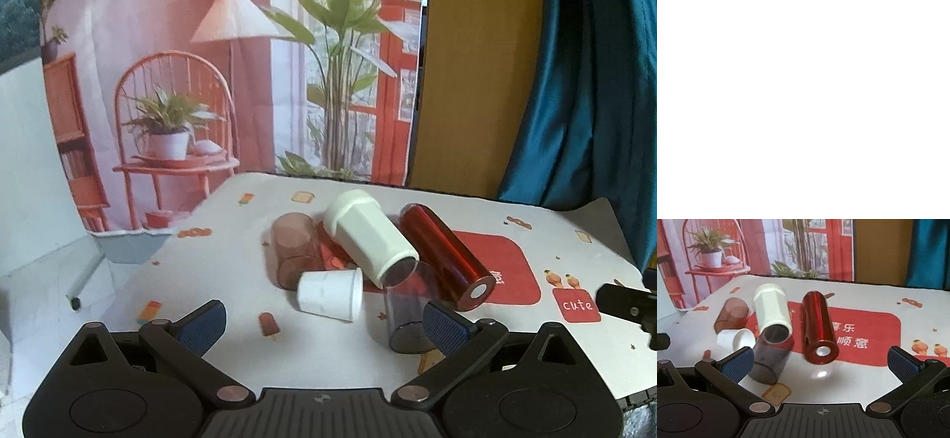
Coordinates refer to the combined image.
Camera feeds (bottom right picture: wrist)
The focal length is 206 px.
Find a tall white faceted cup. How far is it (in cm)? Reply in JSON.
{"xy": [772, 309], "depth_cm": 42.2}
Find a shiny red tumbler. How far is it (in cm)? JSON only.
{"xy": [818, 327], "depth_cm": 39.5}
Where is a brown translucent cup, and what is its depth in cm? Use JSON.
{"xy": [732, 317], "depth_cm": 44.0}
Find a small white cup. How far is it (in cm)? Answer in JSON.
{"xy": [737, 339], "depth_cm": 37.6}
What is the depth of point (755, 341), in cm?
41.8
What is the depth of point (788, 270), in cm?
93.7
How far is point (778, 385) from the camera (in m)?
0.34
